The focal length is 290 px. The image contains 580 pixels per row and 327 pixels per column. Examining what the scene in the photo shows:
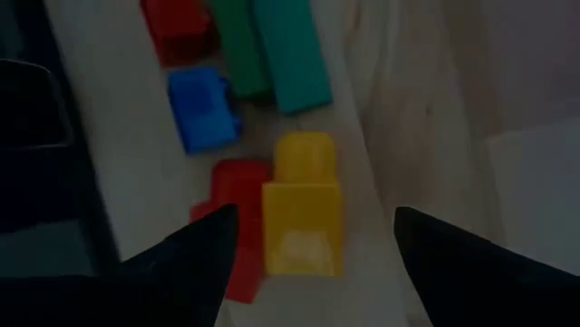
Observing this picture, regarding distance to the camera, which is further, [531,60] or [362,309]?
[362,309]

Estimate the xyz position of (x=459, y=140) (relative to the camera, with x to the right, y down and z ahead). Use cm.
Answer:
(7.4, -1.1, 13.1)

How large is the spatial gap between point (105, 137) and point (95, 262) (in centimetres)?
7.4

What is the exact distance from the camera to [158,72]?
0.152m

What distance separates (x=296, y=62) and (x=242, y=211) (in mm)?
66

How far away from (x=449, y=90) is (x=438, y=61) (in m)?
0.014

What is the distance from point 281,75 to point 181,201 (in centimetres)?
8.6

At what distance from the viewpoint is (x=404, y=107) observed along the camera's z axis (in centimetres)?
13.4

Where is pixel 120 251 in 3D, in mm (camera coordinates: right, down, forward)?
(-100, 49, 168)

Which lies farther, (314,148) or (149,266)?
(314,148)

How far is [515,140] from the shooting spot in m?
0.127

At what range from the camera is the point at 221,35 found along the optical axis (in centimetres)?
11.9

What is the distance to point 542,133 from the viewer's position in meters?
0.125

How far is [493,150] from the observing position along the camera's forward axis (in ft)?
0.424

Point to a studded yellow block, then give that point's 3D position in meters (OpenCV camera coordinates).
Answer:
(304,205), at (0.004, 0.015, 0.112)

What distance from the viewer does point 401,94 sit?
0.133 m

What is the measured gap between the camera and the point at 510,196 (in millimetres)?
130

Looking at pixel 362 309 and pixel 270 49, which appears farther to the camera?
pixel 362 309
